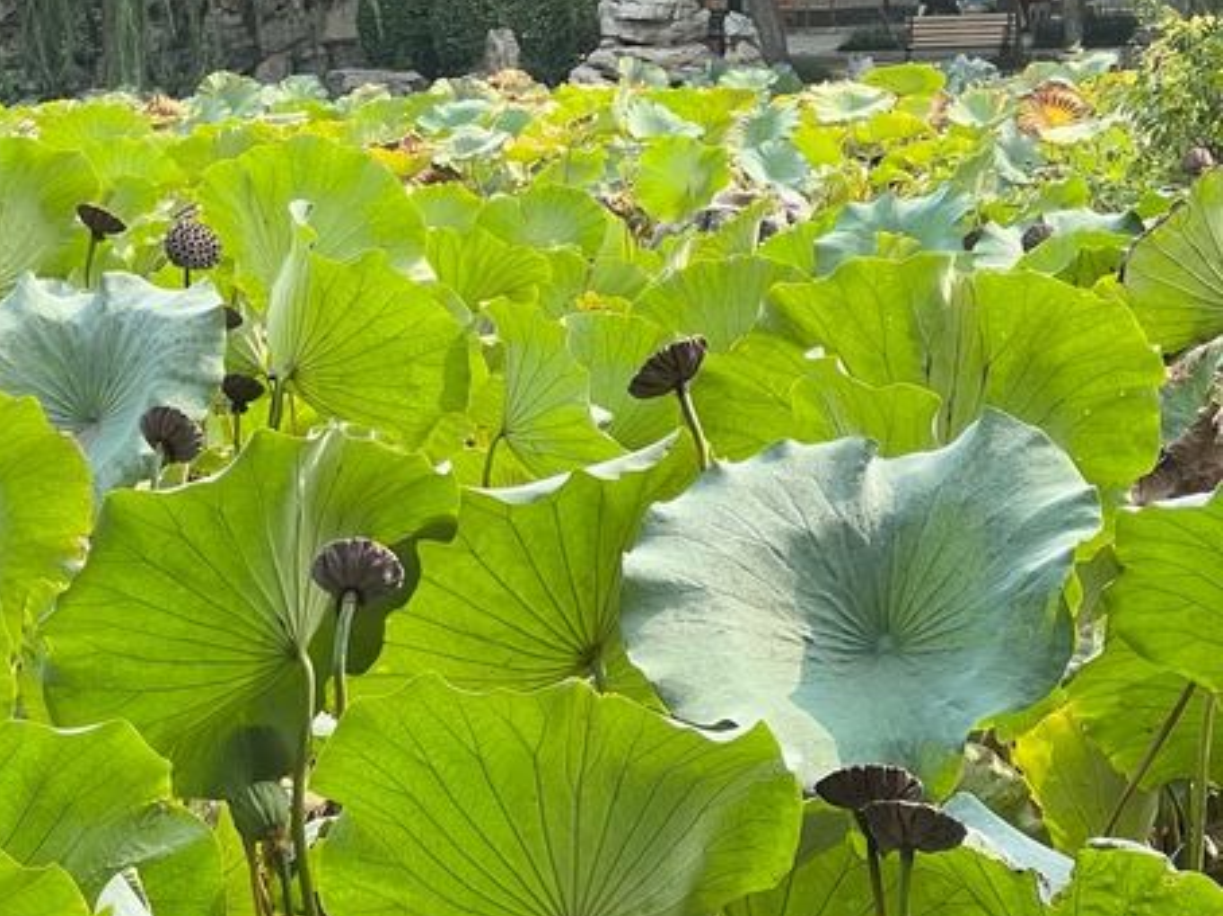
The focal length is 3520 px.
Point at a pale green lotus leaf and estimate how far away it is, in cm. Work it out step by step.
Pixel: (540, 863)
Opposite edges: (324, 879), (793, 847)
Span in the image = √((793 - 324)² + (879 - 847)²) = 470 px
Actual span ≈ 38.5 cm
Distance = focal length × actual span / span in the image = 3520 × 38.5 / 470 = 288.3 cm
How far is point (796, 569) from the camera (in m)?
3.24
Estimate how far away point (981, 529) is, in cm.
322.5
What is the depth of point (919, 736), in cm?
306.2
